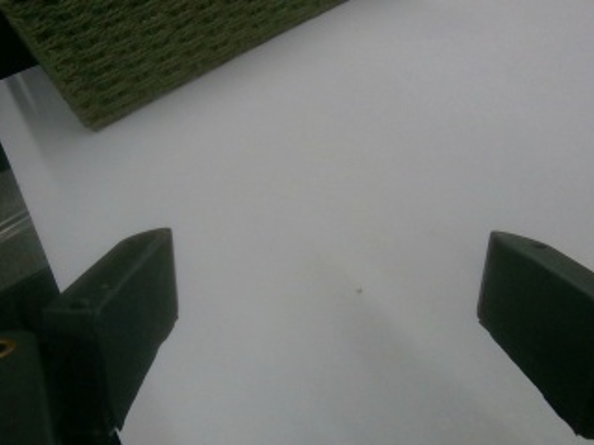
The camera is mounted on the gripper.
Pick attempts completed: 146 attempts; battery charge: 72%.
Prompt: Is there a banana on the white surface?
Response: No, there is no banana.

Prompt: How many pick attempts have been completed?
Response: A total of 146 pick attempts have been completed.

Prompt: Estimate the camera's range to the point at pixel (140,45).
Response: Approximately 13.3 inches

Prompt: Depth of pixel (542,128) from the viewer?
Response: Approximately 10.9 inches

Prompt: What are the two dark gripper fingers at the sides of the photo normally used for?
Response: They are normally used for grasping and holding objects.

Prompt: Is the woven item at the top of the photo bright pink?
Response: No, it is green.

